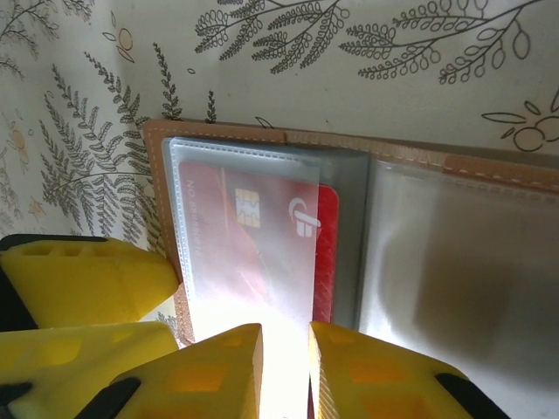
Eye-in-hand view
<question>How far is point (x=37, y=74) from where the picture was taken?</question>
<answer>0.163 m.</answer>
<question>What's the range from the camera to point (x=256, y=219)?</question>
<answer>0.097 m.</answer>
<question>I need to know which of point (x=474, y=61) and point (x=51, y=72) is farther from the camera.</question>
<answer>Point (x=51, y=72).</answer>
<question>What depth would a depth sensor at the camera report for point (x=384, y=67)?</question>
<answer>0.079 m.</answer>
